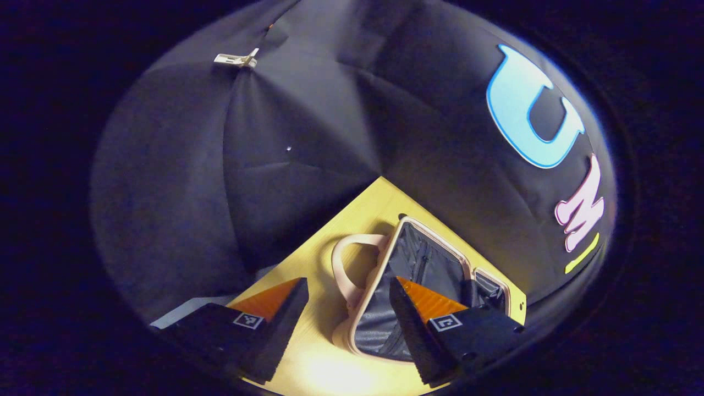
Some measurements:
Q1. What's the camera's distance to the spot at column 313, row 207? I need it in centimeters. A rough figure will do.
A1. 52

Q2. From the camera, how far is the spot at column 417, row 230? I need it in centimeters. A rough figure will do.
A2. 36

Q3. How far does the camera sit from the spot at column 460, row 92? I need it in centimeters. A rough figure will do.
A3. 24

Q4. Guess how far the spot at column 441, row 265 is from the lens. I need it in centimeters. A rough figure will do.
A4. 31

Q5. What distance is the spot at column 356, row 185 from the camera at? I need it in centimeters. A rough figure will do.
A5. 53

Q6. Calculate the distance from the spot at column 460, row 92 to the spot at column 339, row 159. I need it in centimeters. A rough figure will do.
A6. 36

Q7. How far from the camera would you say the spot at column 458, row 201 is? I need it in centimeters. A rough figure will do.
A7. 42

